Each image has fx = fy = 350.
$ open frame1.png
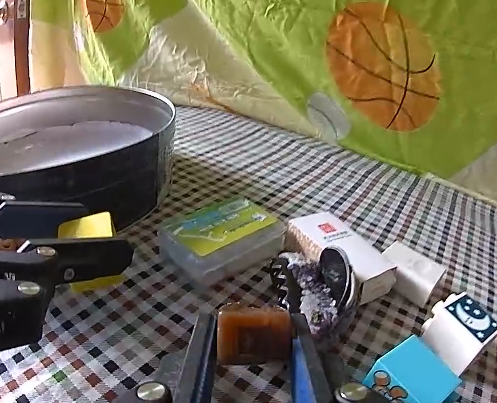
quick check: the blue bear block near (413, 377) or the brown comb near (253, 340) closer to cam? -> The brown comb
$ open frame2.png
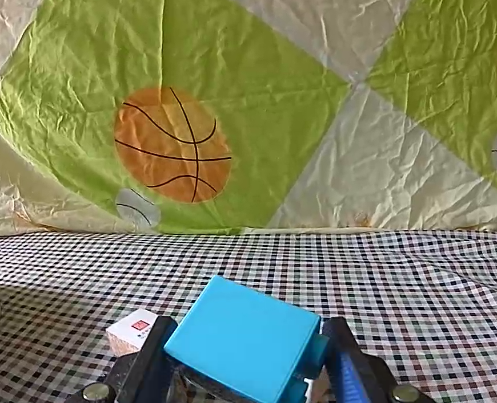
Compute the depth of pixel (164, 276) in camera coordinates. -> 37.5 centimeters
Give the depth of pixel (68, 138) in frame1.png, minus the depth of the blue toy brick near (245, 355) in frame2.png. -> 30.6 centimeters
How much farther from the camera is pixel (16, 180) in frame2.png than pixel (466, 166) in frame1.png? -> 8.0 centimeters
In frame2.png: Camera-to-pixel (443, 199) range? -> 44.5 centimeters
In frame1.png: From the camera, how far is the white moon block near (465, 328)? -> 16.4 centimeters
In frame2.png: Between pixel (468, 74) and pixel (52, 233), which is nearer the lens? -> Pixel (468, 74)
